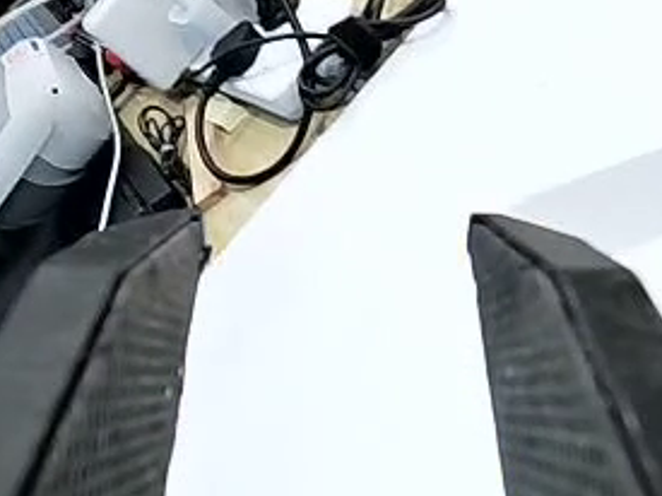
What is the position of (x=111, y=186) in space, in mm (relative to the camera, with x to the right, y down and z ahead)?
(-158, -45, 524)

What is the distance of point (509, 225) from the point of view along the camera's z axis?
93 mm

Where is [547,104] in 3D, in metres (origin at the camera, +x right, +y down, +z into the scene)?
(0.103, -0.069, 0.343)

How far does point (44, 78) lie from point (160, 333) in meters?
0.499

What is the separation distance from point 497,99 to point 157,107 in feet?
1.018

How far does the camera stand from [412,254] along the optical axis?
13.64 inches

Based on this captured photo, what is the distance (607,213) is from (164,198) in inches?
11.96

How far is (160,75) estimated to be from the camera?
0.559 metres

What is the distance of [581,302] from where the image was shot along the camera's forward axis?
0.229ft

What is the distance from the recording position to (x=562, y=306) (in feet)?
0.231

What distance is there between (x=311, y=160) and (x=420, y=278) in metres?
0.131

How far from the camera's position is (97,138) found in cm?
54.5

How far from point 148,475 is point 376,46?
396 millimetres

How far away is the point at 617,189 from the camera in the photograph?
0.295 m

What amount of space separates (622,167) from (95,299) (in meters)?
0.274

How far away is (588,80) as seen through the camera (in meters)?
0.336

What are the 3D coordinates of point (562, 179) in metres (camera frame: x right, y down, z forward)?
(0.101, -0.030, 0.315)

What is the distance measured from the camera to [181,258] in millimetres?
88
